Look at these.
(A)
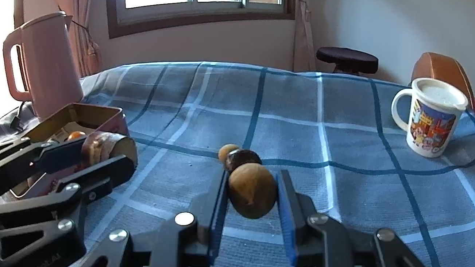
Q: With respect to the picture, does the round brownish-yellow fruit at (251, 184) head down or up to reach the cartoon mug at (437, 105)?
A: up
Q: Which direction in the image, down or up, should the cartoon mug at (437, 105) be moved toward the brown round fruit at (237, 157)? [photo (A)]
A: down
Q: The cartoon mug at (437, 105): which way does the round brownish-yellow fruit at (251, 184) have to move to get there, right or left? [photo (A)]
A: right
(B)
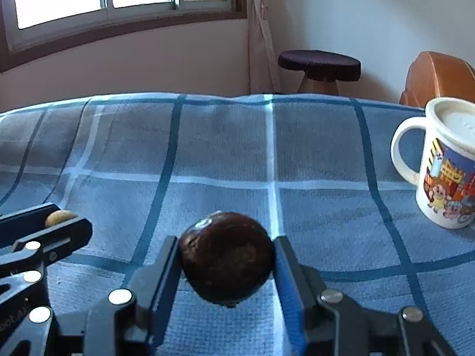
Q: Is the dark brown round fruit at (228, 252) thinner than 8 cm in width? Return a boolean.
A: true
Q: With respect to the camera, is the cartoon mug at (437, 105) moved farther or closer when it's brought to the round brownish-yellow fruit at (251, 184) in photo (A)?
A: closer
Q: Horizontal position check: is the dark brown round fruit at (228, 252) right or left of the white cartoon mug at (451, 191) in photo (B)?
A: left
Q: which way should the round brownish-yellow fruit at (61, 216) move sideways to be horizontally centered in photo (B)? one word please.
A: right
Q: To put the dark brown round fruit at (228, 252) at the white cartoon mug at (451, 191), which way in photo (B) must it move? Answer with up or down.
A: up
